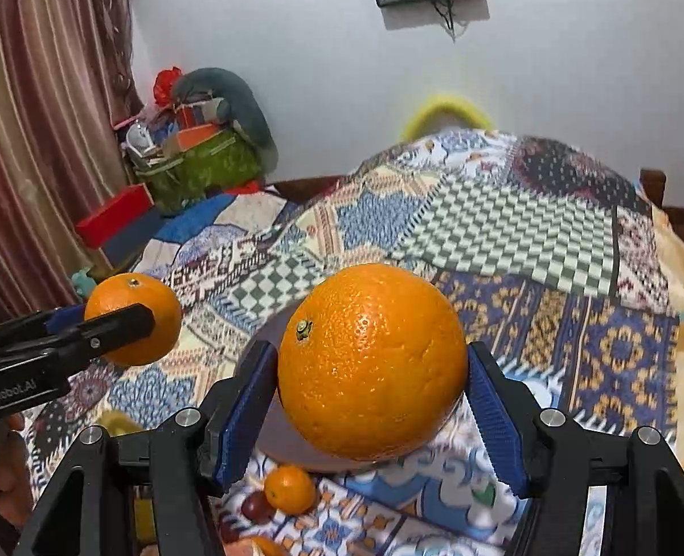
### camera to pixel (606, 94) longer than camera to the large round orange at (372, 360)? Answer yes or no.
Yes.

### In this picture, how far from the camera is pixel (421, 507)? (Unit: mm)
175 millimeters.

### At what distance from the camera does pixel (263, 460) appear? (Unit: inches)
9.3 inches.

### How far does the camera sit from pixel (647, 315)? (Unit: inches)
8.7 inches.

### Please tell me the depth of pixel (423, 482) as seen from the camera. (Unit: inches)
7.5 inches.

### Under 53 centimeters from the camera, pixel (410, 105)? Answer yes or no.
No.

